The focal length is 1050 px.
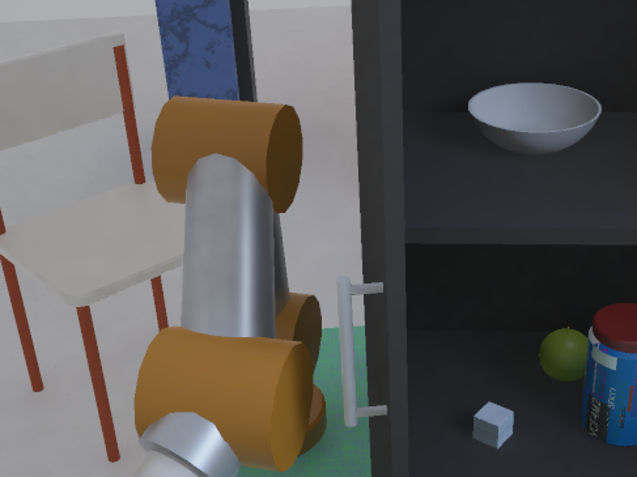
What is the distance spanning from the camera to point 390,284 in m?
0.771

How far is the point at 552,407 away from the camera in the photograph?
1.234 meters

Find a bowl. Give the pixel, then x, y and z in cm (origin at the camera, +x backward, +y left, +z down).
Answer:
(534,115), at (-118.7, -24.6, -14.0)

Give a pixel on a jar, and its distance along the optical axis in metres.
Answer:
(624, 374), 1.110 metres

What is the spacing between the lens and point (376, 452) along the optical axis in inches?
40.81

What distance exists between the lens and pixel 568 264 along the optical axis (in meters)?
1.321

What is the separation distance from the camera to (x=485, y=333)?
137.9 centimetres

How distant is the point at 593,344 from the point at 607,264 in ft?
0.704

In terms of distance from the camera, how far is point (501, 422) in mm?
1163

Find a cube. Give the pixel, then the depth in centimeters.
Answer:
[493, 425], 116.2 centimeters

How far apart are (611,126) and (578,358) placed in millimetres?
280

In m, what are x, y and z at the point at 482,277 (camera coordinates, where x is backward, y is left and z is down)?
(-1.345, -0.211, 0.051)

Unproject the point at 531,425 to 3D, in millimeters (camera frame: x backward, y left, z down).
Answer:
(-1207, -249, 219)

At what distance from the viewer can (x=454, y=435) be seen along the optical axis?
1200 mm

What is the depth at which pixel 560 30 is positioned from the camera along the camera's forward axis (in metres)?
1.178
